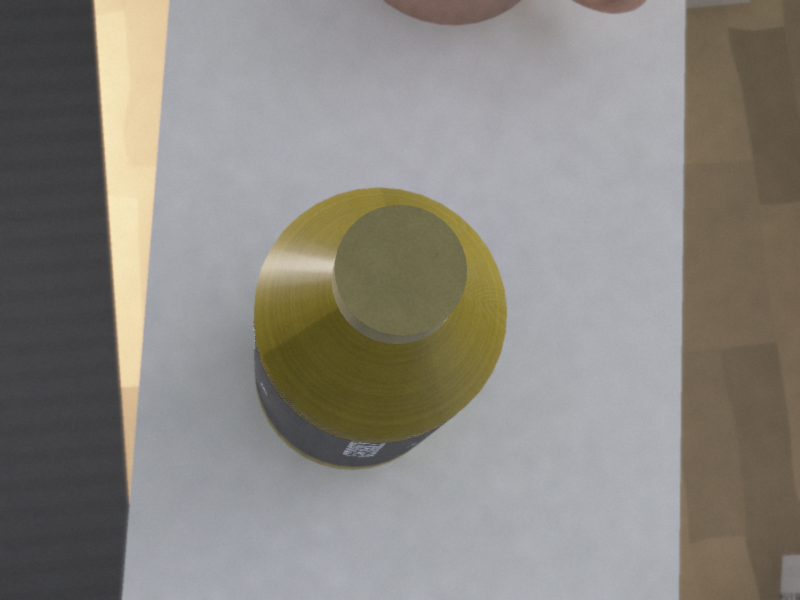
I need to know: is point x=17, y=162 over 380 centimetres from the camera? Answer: no
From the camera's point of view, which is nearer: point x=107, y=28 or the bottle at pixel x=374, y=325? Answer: Looks like the bottle at pixel x=374, y=325.
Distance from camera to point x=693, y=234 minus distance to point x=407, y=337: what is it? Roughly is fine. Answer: Roughly 90 centimetres.
